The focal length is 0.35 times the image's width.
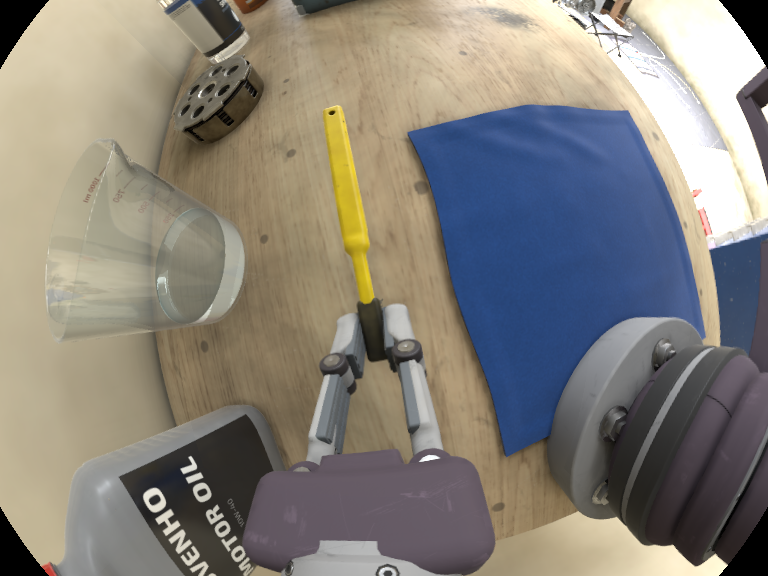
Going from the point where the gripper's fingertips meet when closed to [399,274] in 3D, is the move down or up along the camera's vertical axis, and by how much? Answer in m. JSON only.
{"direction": "up", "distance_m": 0.034}

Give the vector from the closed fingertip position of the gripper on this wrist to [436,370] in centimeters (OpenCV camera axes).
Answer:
(4.1, 3.3, 4.9)

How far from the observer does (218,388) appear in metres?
0.200

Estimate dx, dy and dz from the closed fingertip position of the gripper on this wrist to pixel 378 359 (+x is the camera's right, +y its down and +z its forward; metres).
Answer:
(0.002, 0.011, 0.001)

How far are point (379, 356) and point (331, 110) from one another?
155 millimetres

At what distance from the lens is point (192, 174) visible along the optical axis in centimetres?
22.8

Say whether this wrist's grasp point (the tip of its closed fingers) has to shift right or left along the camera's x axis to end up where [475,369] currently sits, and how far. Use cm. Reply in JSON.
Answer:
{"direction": "right", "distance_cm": 6.8}

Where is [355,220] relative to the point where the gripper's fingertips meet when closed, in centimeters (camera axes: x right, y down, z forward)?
(-1.0, -6.0, 0.8)

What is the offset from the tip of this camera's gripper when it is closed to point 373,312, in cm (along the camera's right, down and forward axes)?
(0.0, -1.3, 0.3)

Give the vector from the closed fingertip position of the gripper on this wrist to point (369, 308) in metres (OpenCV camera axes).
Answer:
(-0.002, -0.015, 0.003)

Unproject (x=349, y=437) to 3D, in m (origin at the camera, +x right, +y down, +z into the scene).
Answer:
(-0.026, 0.114, 0.180)

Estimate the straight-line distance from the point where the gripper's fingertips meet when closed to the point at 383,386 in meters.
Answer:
0.070

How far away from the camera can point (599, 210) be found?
6.39 inches

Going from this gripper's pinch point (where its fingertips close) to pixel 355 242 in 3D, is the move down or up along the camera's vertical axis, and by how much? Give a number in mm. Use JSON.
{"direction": "up", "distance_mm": 48}

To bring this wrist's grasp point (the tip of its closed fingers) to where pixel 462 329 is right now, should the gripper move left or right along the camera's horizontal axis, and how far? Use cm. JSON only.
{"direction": "right", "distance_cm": 5.9}

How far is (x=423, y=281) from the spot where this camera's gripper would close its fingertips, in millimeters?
70

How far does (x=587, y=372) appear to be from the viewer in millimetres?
140

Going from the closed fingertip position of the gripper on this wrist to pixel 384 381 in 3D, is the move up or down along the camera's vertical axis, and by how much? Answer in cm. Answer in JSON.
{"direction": "down", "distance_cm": 4.1}
